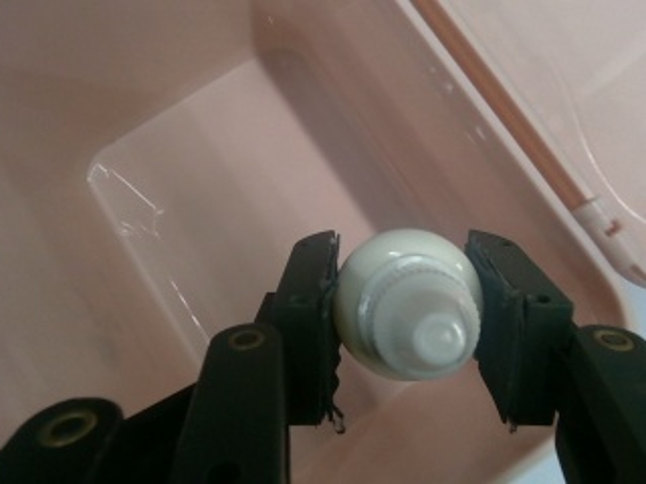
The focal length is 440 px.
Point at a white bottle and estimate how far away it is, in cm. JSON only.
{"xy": [406, 303], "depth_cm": 7.9}
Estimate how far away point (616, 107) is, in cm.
15.7
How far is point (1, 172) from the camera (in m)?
0.18
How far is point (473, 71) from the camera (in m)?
0.13
